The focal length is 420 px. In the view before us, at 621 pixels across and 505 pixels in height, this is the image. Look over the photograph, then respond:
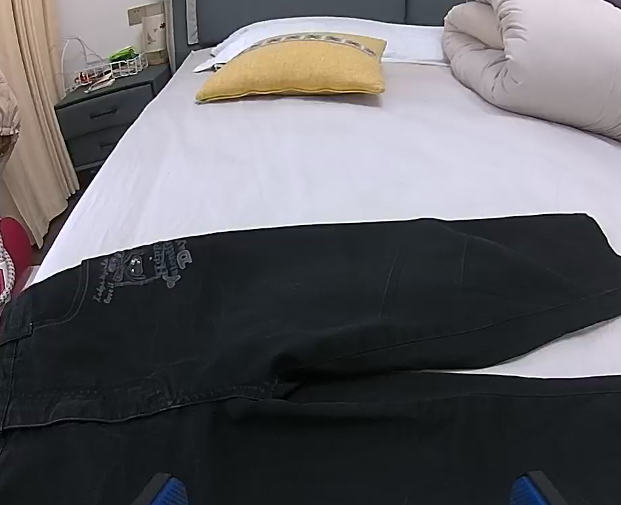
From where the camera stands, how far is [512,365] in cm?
29.7

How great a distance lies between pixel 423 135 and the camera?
753mm

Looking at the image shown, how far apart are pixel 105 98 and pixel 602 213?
1784 millimetres

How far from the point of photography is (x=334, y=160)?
2.127ft

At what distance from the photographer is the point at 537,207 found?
1.826ft

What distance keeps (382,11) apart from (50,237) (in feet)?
5.488

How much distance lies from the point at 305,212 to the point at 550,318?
31.1 centimetres

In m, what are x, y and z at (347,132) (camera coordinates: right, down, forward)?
(0.062, -0.221, 0.745)

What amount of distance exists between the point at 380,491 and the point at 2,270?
1.432m

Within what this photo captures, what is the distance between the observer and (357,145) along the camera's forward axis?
695 millimetres

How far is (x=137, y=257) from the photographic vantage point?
1.312 ft

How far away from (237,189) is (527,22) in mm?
797

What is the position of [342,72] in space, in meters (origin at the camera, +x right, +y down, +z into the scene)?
(0.064, -0.427, 0.926)

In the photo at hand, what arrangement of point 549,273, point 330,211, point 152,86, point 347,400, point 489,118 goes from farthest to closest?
point 152,86
point 489,118
point 330,211
point 549,273
point 347,400

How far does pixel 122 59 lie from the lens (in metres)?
1.704

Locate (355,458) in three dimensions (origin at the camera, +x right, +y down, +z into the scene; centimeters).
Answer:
(2.7, 12.4, 23.2)

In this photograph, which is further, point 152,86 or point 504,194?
point 152,86

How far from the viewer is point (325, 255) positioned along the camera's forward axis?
0.395 meters

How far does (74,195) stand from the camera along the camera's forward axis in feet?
5.842

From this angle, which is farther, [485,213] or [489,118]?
[489,118]

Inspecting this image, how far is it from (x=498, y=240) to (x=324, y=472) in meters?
0.310

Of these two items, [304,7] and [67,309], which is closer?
[67,309]

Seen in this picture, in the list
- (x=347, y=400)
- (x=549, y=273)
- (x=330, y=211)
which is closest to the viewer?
(x=347, y=400)
